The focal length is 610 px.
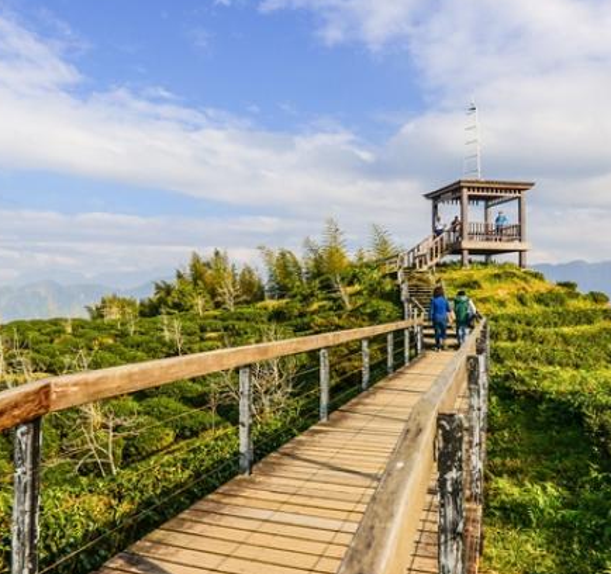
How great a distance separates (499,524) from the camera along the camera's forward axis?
8.73 meters

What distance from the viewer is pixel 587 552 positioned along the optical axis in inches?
304

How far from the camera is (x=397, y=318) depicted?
25.3 m

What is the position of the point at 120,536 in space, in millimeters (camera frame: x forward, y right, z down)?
(5846, -1802, 2433)

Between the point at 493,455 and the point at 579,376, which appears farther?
the point at 579,376

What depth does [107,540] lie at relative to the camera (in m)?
5.69

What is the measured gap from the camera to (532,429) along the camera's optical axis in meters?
12.6

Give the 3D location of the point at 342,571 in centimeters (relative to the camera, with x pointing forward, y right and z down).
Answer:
(99, 6, 45)

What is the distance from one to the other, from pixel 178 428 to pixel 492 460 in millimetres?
10296

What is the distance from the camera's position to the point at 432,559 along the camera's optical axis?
11.6 ft

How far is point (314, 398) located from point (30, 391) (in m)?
17.3

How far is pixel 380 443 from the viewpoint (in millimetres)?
6197

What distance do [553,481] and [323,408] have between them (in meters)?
4.99

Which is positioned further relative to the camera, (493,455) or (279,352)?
(493,455)

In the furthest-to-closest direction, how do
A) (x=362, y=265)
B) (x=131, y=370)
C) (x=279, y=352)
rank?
1. (x=362, y=265)
2. (x=279, y=352)
3. (x=131, y=370)

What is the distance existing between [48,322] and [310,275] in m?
17.5

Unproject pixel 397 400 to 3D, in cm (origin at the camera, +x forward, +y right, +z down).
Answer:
(886, 130, 162)

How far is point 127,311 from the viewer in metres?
39.8

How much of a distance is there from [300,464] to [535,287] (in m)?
27.5

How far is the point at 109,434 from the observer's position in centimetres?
1396

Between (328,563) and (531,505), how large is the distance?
6.58m

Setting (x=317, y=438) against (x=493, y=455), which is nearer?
(x=317, y=438)

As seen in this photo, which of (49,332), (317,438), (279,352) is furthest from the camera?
(49,332)
